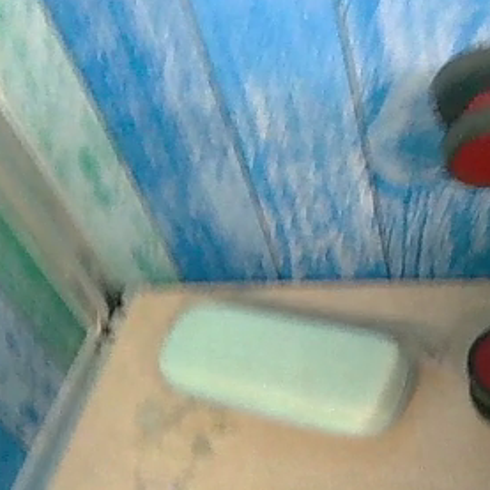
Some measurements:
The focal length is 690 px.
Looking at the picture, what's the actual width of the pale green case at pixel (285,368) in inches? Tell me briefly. About 3.0 inches, judging by the image.
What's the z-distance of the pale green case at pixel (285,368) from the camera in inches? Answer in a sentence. It's about 18.2 inches away.
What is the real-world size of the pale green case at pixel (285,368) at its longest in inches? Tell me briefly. Looks like 7.0 inches.
